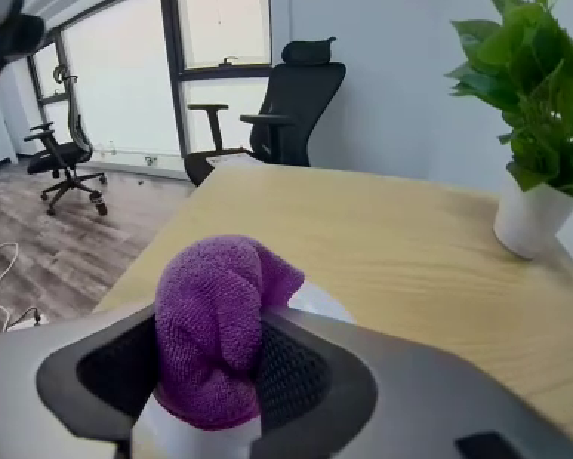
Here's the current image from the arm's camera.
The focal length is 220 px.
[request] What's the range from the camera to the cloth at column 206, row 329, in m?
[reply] 0.08m
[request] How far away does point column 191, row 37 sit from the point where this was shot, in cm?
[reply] 135cm
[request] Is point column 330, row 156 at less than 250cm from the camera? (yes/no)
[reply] Yes
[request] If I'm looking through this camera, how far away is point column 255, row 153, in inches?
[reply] 55in
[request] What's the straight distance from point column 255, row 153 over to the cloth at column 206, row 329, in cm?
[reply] 144cm
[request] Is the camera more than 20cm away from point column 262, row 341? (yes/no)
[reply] No
